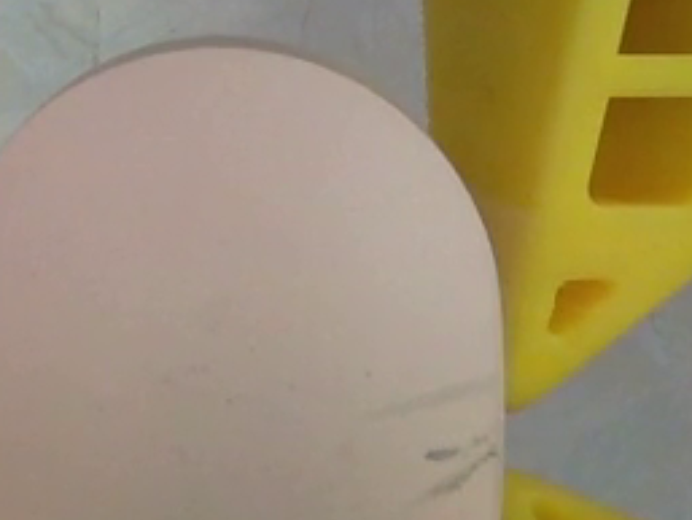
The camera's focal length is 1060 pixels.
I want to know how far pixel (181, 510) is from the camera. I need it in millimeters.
74 mm
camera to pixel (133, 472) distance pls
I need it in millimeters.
73 mm
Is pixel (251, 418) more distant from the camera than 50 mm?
yes
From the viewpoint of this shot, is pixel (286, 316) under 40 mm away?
no
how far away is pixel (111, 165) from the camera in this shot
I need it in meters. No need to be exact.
0.07 m
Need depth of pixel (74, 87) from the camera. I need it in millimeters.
69 mm
